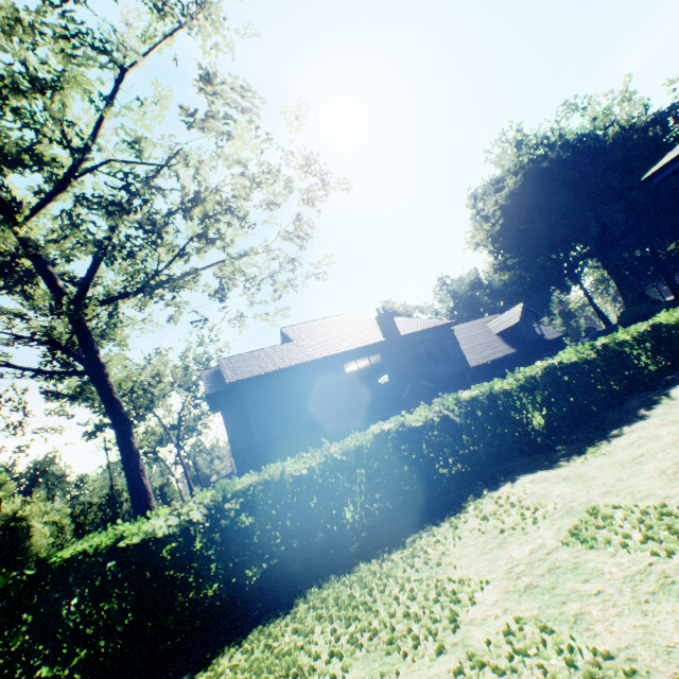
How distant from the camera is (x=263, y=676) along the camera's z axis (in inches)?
177

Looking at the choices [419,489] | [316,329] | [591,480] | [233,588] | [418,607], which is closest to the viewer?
[418,607]

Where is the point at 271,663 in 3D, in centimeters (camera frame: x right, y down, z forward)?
(-94, 447, 468)

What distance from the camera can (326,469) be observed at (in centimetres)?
912

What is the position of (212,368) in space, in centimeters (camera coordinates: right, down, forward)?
(-785, 181, 2102)

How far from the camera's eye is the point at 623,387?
13.7 m

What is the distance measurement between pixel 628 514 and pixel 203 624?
8.18m

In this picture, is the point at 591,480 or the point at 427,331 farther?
the point at 427,331

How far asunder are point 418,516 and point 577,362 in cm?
973

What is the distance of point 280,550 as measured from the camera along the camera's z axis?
7.87m

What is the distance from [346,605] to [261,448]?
1317 centimetres

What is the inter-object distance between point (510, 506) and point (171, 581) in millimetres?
7432

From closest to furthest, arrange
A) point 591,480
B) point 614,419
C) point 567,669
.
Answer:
point 567,669 < point 591,480 < point 614,419

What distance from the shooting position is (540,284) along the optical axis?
51562 mm

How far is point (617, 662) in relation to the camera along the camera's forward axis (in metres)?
2.89

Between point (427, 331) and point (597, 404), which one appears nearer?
point (597, 404)

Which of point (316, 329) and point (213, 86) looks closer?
point (213, 86)

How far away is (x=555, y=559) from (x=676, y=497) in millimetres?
2195

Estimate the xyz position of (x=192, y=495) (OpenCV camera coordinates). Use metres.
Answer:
(-16.24, 17.30, 37.53)

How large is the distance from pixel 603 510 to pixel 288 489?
20.4ft

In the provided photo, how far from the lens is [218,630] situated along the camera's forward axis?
6.50 metres

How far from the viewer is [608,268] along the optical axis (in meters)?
47.6

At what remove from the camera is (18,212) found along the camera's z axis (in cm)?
706
